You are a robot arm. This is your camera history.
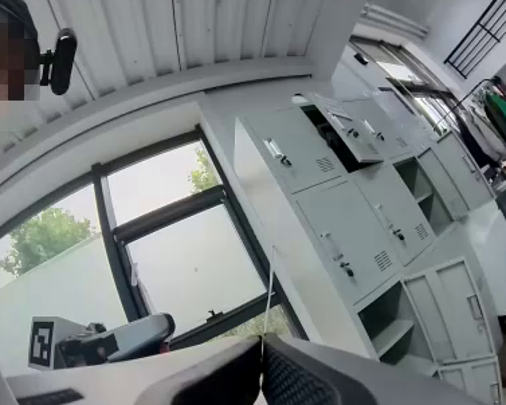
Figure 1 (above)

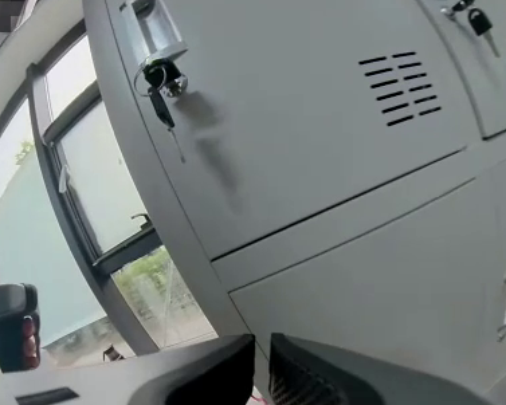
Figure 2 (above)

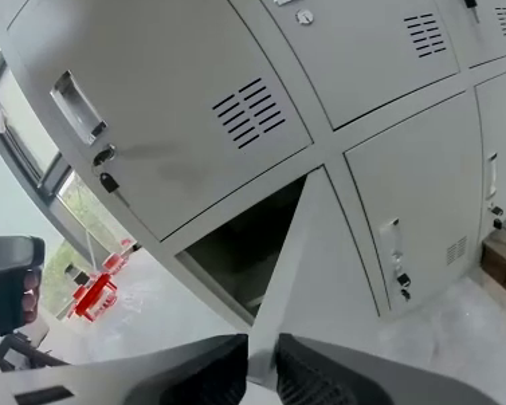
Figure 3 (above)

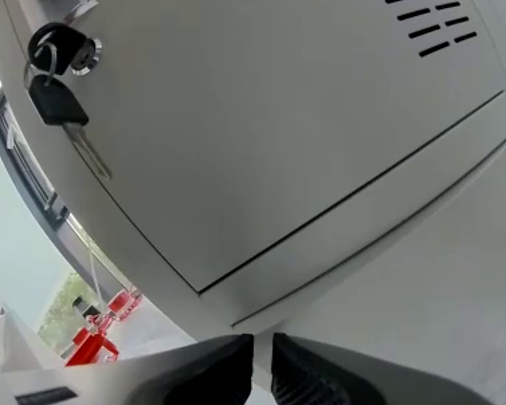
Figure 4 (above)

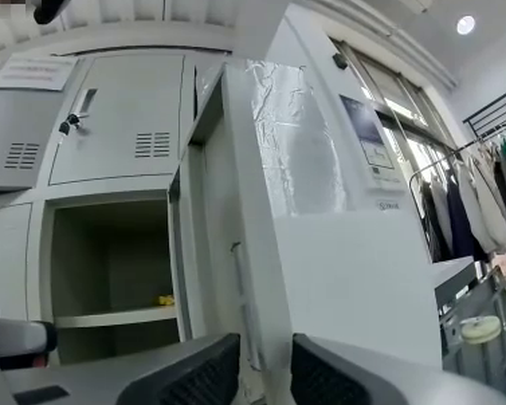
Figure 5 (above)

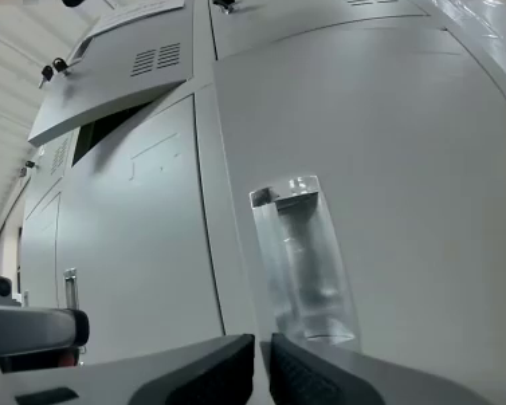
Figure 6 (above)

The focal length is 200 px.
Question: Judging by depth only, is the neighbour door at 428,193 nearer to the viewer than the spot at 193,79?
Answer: yep

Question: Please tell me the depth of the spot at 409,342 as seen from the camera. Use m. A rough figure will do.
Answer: roughly 0.1 m

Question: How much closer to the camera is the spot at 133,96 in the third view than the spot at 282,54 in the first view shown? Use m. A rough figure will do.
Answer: 1.6 m

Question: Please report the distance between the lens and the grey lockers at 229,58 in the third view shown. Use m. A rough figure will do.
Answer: roughly 0.2 m

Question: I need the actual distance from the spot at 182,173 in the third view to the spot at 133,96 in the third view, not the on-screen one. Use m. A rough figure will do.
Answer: roughly 0.1 m

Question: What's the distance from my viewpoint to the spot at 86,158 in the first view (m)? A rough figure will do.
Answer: roughly 1.4 m

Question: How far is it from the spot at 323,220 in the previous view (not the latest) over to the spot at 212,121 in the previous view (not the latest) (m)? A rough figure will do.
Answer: roughly 0.3 m

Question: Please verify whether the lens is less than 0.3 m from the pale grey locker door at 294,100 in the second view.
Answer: yep

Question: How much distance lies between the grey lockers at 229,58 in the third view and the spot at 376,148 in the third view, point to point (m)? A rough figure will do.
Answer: roughly 0.2 m

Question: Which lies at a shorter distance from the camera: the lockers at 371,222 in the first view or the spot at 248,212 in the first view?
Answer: the lockers at 371,222 in the first view

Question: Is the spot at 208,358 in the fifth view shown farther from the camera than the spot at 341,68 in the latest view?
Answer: nope

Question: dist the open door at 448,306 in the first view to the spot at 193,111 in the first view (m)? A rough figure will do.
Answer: roughly 2.0 m

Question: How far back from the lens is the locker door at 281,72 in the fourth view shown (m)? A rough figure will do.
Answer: roughly 0.1 m

